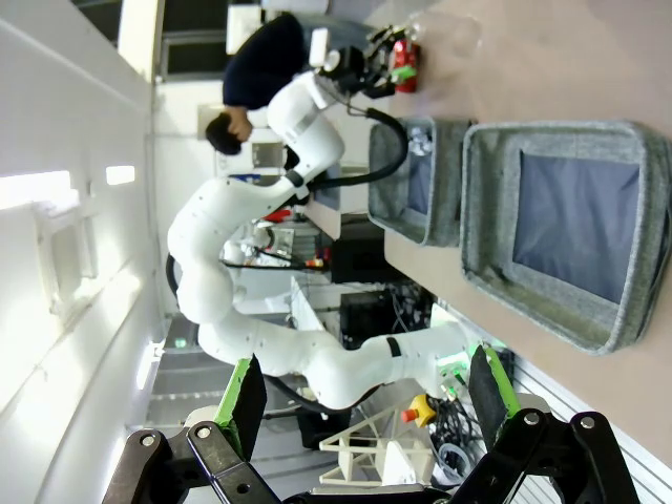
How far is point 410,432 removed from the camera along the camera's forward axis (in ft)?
8.33

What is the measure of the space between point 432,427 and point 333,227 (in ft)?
3.83

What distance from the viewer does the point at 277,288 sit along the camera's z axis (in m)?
2.76

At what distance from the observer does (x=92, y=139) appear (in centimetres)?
289.5

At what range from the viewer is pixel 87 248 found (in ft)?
8.99

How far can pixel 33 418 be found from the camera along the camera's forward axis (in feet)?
5.32

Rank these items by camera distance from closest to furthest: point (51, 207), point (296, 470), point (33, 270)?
point (33, 270) → point (51, 207) → point (296, 470)

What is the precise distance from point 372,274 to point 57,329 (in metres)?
2.11

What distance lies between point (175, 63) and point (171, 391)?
15.248 ft

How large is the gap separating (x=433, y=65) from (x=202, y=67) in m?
5.61

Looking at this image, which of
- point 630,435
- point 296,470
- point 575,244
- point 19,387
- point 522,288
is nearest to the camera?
point 630,435

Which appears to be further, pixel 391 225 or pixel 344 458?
pixel 344 458

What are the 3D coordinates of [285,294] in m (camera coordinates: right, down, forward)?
(-0.347, 0.246, 2.793)

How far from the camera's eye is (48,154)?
207.7 cm

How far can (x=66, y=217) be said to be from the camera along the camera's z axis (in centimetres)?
237.6

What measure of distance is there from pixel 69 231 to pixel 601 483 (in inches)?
123.31

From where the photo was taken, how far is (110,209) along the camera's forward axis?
3.43 metres

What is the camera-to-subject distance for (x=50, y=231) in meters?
2.13

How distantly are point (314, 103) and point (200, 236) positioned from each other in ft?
1.11

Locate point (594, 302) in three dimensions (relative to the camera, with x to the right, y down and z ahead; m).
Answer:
(0.307, 0.050, 0.379)

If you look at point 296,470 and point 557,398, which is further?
point 296,470

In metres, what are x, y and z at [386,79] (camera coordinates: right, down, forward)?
(0.098, -0.329, 0.646)
